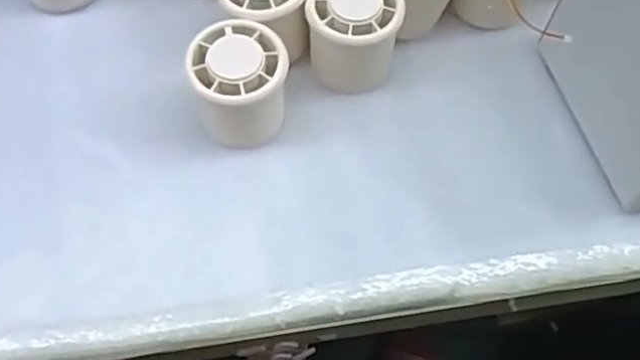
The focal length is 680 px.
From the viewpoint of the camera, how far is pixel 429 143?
42.5 cm

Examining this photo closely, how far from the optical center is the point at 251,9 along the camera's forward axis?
0.389m

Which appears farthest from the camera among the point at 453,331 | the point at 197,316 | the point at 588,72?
the point at 453,331

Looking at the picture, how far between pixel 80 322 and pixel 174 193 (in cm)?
8.7

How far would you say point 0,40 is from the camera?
0.445 meters

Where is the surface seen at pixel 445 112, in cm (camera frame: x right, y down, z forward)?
(8.0, -4.3, 43.3)

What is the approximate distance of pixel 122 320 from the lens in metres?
0.360

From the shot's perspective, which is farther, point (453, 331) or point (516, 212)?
point (453, 331)

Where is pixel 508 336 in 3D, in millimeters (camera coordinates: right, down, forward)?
(316, 262, 1142)

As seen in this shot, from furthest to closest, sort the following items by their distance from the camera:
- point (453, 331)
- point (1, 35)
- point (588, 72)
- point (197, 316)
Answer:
point (453, 331) → point (1, 35) → point (588, 72) → point (197, 316)

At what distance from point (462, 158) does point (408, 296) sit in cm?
9.8

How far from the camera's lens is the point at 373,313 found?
0.375 metres

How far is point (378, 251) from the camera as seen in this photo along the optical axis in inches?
15.28

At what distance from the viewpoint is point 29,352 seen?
356mm

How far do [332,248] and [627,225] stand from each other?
0.560 ft

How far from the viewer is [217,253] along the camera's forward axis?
38.1 centimetres

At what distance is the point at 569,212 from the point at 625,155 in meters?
0.044

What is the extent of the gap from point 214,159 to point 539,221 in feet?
0.634

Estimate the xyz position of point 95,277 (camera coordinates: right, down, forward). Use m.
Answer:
(-0.124, 0.054, 0.374)

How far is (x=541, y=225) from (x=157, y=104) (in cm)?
24.2

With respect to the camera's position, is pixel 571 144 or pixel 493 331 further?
pixel 493 331

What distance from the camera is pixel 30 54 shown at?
0.443 meters

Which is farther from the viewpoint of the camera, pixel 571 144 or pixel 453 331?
pixel 453 331
